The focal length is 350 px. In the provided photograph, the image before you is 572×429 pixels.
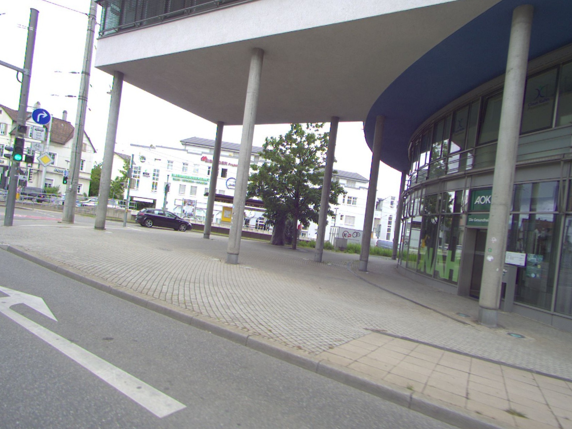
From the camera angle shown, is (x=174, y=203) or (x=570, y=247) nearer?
(x=570, y=247)

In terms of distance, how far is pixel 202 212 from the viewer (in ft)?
179

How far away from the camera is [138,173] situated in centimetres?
5362

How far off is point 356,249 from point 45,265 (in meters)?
26.3

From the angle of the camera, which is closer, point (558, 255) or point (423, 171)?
point (558, 255)

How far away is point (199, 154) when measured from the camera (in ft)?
178

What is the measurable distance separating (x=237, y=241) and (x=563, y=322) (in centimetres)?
905

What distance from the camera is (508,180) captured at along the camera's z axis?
308 inches

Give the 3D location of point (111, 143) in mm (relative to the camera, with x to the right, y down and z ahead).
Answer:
(-7567, -2965, 15505)

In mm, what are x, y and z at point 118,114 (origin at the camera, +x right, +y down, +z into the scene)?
(-7346, -4229, 15674)

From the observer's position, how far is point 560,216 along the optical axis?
9.34 m

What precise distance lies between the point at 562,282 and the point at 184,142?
175 ft

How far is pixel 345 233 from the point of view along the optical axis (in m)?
34.3

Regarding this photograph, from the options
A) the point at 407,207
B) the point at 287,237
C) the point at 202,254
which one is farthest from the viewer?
the point at 287,237

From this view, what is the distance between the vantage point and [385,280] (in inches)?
535

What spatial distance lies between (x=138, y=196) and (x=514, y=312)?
2067 inches

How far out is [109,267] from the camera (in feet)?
26.0

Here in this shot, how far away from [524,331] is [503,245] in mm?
1866

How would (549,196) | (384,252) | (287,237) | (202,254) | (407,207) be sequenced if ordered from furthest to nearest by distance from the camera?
(384,252) > (287,237) > (407,207) > (202,254) > (549,196)

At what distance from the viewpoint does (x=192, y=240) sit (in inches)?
731

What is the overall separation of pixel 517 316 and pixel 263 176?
17075mm

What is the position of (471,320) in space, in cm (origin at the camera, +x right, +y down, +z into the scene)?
(435, 240, 817)

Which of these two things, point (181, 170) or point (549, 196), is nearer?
point (549, 196)
